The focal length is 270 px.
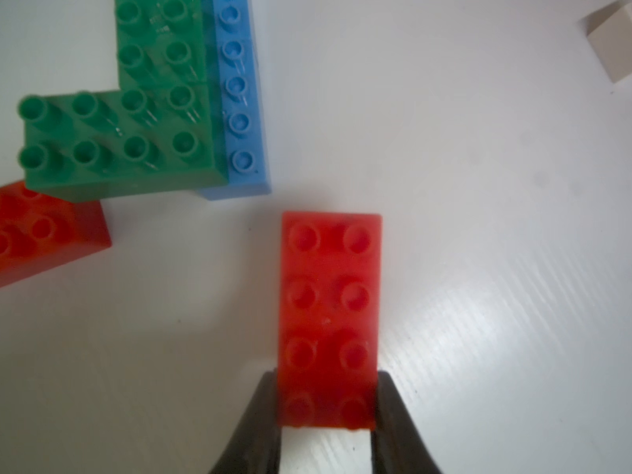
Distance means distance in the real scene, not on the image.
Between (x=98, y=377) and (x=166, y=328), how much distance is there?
3.5cm

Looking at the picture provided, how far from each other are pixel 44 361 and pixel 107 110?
0.109m

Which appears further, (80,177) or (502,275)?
(502,275)

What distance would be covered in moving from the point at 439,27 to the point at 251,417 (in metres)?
0.193

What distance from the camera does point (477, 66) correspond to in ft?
0.472

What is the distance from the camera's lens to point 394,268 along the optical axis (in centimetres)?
13.2

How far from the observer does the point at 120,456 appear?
0.397ft

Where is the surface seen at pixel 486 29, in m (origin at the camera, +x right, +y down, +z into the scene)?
(0.098, -0.111, 0.147)

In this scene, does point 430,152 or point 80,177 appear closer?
point 80,177

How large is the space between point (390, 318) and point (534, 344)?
0.075m

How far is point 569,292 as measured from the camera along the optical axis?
0.133 meters

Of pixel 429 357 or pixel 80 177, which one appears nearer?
pixel 80 177

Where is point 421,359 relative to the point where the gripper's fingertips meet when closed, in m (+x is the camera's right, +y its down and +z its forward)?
(0.048, 0.006, 0.033)

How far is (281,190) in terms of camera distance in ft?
0.440

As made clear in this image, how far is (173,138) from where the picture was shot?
3.74 inches

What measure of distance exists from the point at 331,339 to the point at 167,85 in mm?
107

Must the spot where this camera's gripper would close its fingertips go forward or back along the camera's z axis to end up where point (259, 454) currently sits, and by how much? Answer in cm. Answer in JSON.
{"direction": "back", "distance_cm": 3.0}

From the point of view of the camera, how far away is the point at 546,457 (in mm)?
125

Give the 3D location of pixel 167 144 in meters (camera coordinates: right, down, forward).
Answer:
(-0.054, -0.032, 0.099)

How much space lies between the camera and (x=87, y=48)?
0.139 m

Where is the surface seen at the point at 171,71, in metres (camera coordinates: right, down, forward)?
(-0.056, -0.060, 0.104)

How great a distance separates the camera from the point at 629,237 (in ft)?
0.448

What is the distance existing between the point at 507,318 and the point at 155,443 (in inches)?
6.95

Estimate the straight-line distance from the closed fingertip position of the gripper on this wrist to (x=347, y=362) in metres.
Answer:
0.020

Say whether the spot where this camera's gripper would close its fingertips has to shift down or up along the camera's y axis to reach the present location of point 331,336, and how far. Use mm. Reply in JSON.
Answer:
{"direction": "up", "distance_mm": 21}
